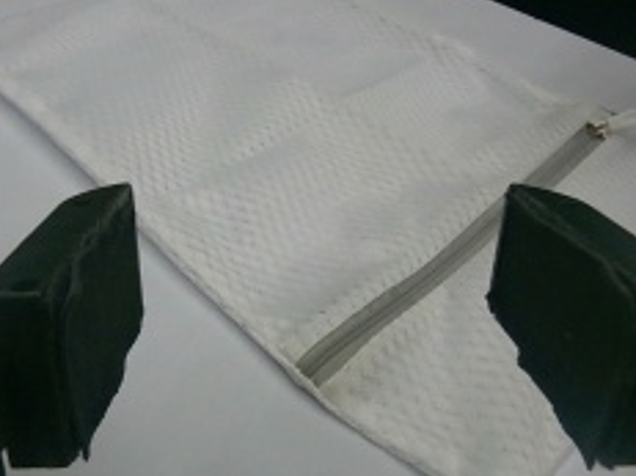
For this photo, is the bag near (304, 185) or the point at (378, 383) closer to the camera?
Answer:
point at (378, 383)
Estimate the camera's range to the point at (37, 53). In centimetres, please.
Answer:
33.9
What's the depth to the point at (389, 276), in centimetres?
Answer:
25.9
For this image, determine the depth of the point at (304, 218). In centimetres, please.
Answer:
27.5
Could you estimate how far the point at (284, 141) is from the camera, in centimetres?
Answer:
31.6
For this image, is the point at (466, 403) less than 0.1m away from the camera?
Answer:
no
